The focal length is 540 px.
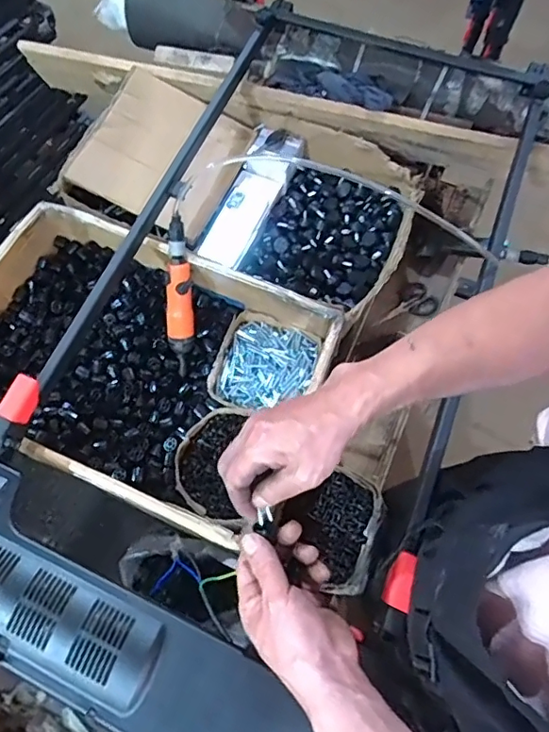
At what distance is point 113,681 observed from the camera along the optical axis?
54.5 centimetres

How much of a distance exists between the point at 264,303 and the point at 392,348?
0.340 metres

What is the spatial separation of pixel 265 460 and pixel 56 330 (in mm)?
501

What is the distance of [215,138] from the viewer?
0.954 metres

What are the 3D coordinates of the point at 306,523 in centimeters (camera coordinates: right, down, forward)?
(4.3, 22.3, 79.3)

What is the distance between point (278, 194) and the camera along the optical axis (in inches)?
39.13

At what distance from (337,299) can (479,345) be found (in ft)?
1.385

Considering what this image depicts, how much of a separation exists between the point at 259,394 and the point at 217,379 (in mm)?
71

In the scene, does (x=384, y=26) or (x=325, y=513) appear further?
(x=384, y=26)

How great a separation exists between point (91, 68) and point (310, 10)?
4.540 feet

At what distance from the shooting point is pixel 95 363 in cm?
81.4

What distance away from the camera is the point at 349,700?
0.453 metres

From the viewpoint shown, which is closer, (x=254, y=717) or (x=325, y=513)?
(x=254, y=717)

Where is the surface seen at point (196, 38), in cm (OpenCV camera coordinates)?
(-16.0, -67.8, 104.8)

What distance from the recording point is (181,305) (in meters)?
0.800

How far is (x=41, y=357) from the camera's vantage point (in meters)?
0.811

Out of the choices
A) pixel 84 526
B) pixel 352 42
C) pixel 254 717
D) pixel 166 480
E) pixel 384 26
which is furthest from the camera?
pixel 384 26

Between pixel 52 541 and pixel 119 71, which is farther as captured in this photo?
pixel 119 71

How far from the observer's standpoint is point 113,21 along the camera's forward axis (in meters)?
1.081

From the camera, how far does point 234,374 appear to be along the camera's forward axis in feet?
2.762

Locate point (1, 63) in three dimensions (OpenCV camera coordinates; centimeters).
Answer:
(-72.9, -80.7, 132.1)

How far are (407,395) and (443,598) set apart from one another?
6.55 inches

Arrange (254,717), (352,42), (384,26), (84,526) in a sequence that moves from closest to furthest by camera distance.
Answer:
(254,717) → (84,526) → (352,42) → (384,26)
